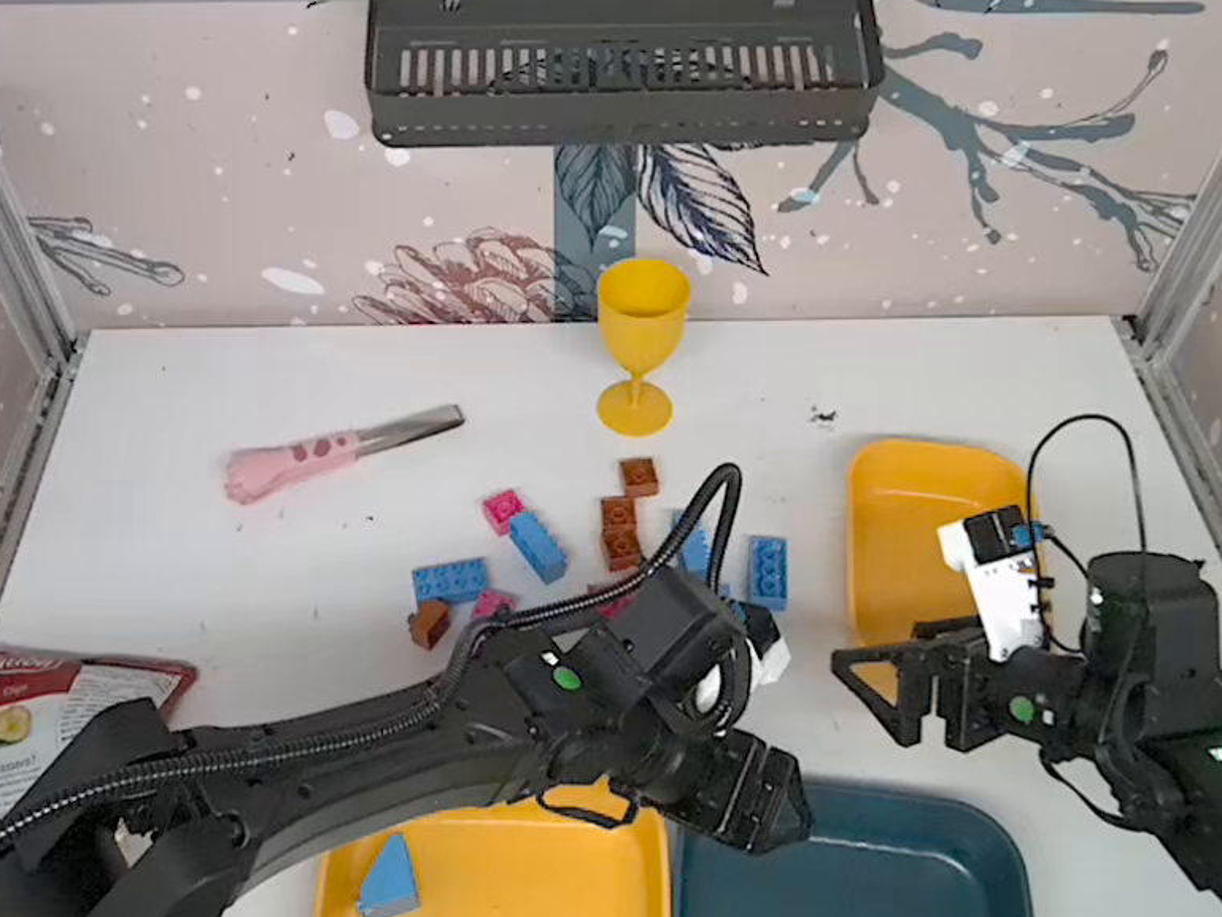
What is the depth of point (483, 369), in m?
1.250
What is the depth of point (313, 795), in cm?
48.9
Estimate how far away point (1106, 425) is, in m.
0.636
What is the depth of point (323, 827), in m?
0.506
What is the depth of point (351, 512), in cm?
110.2
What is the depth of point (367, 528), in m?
1.087
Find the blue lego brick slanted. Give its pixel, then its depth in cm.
(390, 889), 84.4 cm
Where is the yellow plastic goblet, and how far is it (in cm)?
(638, 407), 118.1 cm
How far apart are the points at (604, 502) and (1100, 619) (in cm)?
49.8
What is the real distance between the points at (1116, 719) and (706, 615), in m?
0.227
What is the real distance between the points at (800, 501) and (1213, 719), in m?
0.501
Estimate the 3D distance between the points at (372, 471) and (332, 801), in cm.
65.8
